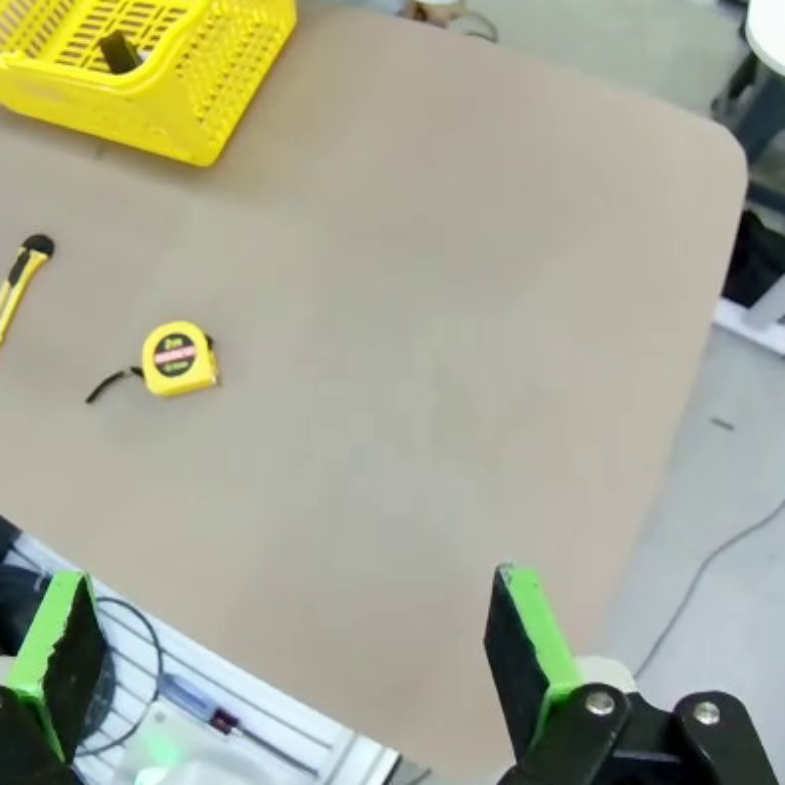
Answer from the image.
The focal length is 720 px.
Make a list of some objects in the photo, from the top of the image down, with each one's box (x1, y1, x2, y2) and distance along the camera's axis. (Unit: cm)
yellow tape measure: [85, 320, 219, 403]; 58.9 cm
screwdriver: [160, 674, 316, 775]; 67.5 cm

